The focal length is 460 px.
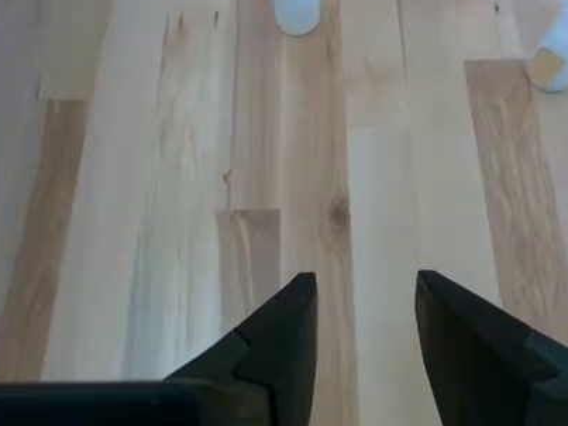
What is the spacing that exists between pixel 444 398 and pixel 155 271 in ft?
0.730

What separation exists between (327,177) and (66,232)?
166 millimetres

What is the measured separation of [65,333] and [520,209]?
285 mm

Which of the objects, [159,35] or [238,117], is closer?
[238,117]

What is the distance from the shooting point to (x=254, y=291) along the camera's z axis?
0.272 metres

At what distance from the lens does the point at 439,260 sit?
0.272m

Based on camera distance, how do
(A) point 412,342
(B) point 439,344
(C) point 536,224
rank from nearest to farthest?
(B) point 439,344 → (A) point 412,342 → (C) point 536,224

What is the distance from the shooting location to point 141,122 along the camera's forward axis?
1.048ft

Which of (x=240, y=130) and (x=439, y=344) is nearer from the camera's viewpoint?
(x=439, y=344)

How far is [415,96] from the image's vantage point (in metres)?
0.315

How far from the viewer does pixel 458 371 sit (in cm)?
7.7

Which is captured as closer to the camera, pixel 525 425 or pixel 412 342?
pixel 525 425

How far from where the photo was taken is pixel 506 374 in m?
0.060

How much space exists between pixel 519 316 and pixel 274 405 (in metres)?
0.243

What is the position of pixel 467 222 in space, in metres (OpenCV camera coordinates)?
(0.116, 0.006, 0.279)

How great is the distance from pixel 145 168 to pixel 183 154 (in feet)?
0.085

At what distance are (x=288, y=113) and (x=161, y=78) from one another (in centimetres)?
9.5

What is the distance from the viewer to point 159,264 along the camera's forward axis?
28.2cm

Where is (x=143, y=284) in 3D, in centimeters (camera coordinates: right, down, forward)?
(-8.3, 4.2, 27.8)

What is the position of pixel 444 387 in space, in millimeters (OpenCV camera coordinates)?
(31, 33, 85)

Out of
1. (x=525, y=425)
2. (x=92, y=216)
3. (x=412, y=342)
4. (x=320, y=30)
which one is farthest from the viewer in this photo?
(x=320, y=30)

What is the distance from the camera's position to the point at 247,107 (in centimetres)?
31.9

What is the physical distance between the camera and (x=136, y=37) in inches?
13.66
